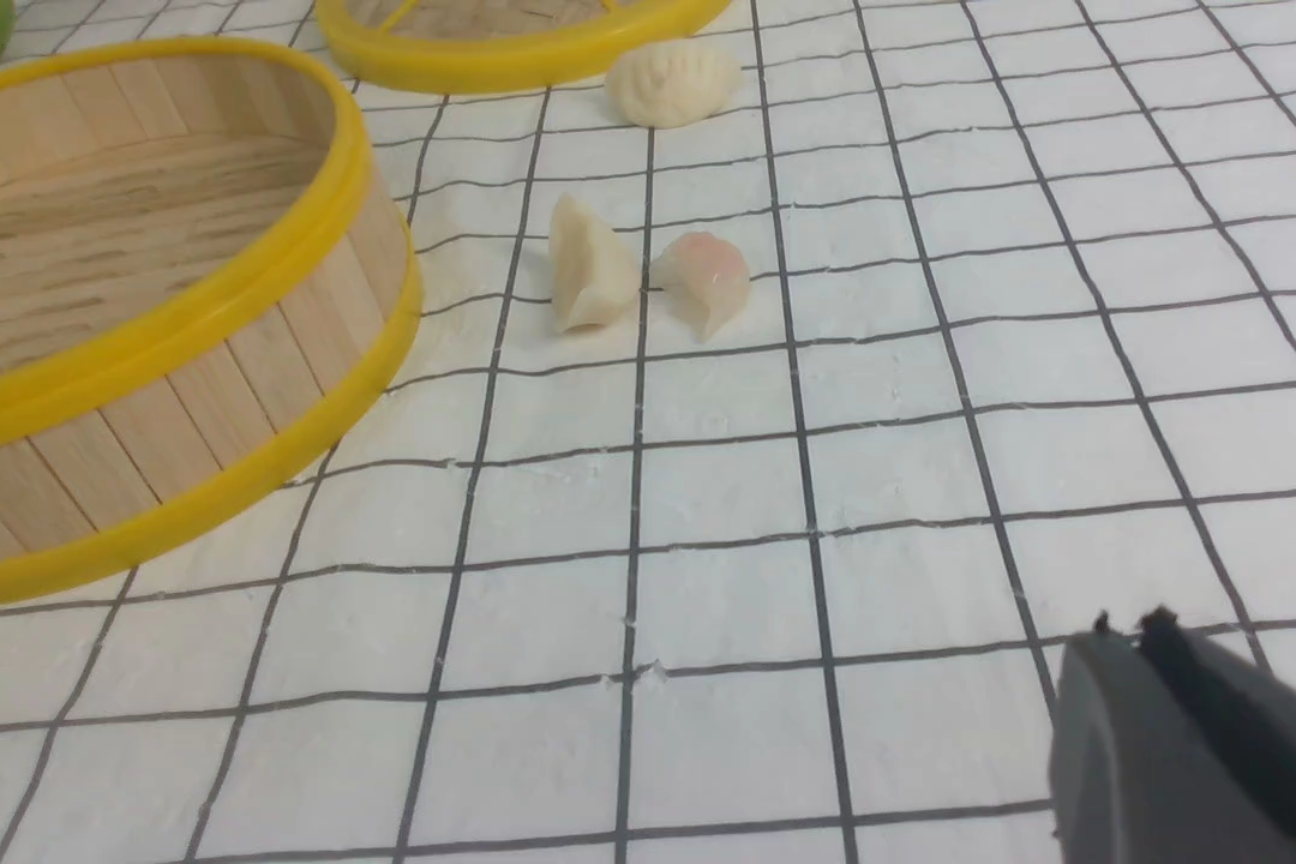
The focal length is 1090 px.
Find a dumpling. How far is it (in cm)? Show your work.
Position in the image: (675, 79)
Edge pixels: (608, 94), (741, 72)
Apparent size = sqrt((741 - 608)^2 + (94 - 72)^2) = 135 px
Physical size ≈ 6.1 cm
Distance = focal length * physical size / apparent size = 1090 * 6.1 / 135 = 49.3 cm
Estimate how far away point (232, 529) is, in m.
0.324
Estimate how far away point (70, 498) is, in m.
0.298
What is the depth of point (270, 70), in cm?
41.2
